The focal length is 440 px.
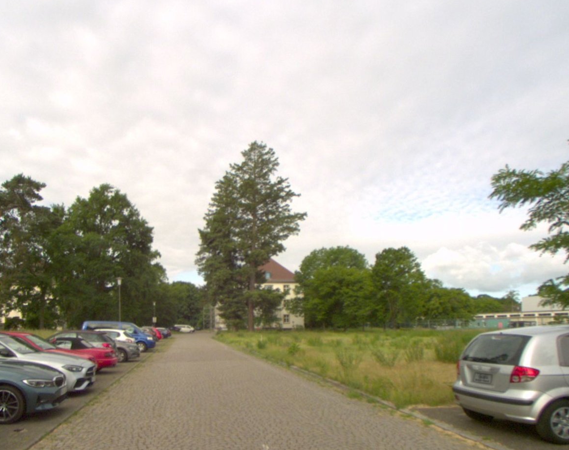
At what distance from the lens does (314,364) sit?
16428 mm

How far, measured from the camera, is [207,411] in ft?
26.3

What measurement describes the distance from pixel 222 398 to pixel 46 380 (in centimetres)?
421

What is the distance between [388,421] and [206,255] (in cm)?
6680

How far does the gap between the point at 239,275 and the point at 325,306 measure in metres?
15.8

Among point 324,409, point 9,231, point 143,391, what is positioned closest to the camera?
point 324,409

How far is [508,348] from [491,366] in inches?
30.6

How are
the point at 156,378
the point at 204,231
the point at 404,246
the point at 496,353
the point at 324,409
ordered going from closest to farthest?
the point at 496,353, the point at 324,409, the point at 156,378, the point at 404,246, the point at 204,231

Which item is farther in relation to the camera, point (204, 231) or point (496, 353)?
point (204, 231)

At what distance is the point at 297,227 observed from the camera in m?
72.5

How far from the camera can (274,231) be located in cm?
6807

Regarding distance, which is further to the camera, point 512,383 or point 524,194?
point 524,194

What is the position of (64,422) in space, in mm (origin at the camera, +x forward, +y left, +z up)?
(6764, 3855, -3383)

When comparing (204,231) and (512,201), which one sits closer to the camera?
(512,201)

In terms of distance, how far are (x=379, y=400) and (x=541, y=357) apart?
164 inches

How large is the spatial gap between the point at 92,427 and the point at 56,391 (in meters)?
0.89

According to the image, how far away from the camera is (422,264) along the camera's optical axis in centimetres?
6250

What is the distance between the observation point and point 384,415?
874 cm

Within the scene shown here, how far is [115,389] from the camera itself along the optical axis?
11.1 meters

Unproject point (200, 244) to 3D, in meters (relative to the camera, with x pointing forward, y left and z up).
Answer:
(76.01, 14.75, -3.22)

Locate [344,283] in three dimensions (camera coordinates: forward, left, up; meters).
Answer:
(73.44, -8.89, -9.44)

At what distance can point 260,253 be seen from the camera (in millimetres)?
65295

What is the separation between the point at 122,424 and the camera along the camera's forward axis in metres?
6.76
